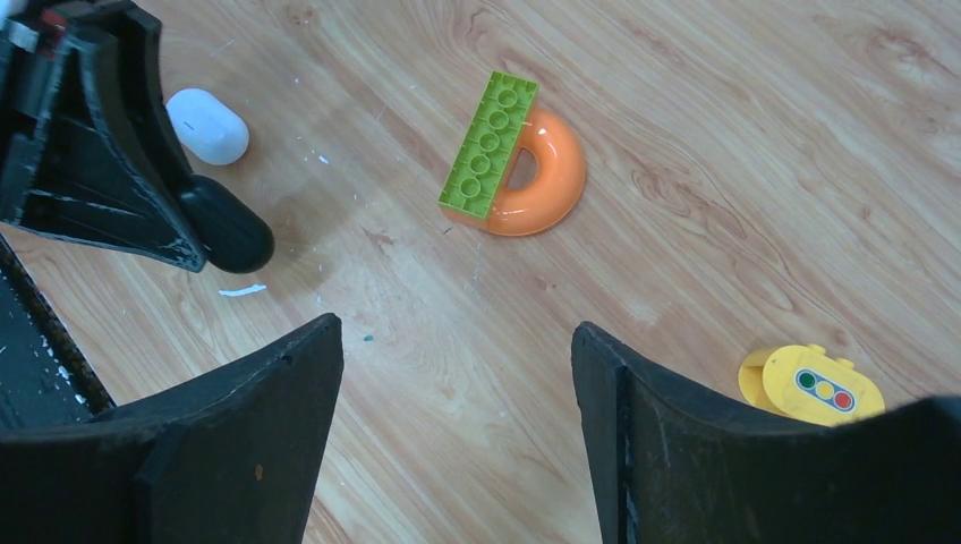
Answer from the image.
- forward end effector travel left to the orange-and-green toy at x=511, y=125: 186 millimetres.
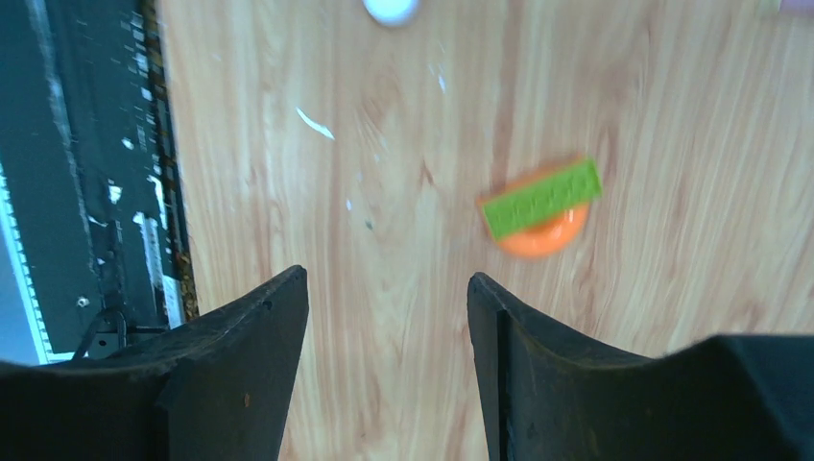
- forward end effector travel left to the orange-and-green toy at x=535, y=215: 143 millimetres.
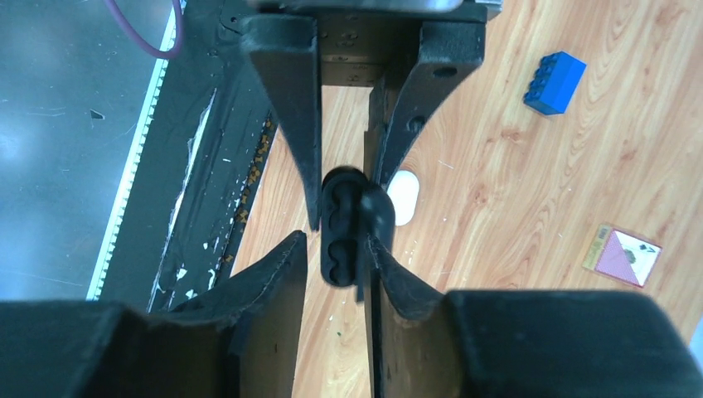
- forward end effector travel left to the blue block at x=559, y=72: 303 millimetres.
